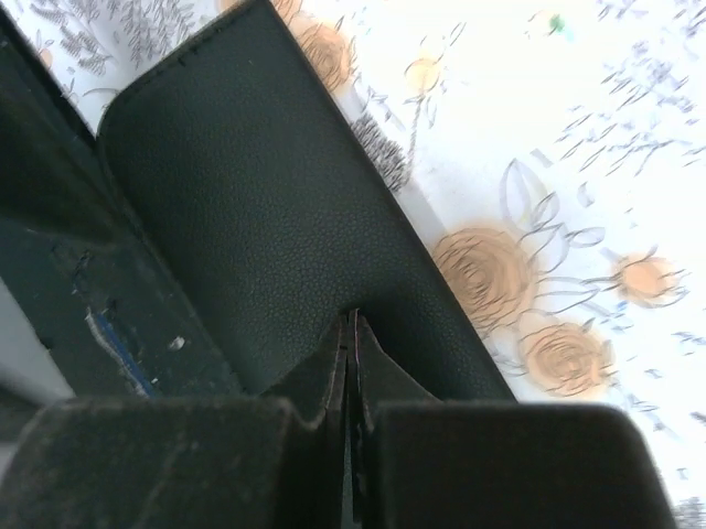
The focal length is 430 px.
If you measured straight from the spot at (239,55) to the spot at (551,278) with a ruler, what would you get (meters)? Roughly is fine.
0.15 m.
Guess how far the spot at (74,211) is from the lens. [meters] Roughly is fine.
0.15 m.
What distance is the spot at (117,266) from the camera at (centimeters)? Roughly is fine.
24 cm.
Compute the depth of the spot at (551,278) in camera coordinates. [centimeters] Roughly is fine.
15 cm.
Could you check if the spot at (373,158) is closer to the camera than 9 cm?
No.
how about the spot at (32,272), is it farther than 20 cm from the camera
Yes.
